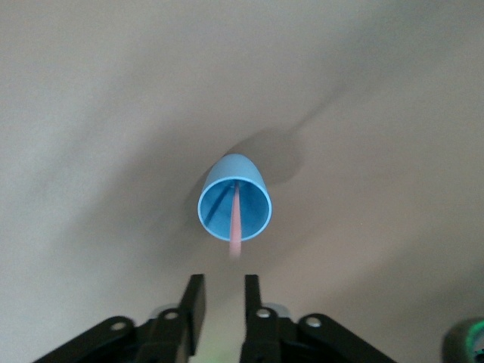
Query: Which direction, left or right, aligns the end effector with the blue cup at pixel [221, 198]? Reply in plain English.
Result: To reach the blue cup at pixel [221, 198], the hand has to go left.
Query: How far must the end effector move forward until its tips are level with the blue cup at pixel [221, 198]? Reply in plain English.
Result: Counting only the direction the gripper points, the blue cup at pixel [221, 198] is ahead of the jaw tips by 0.20 meters.
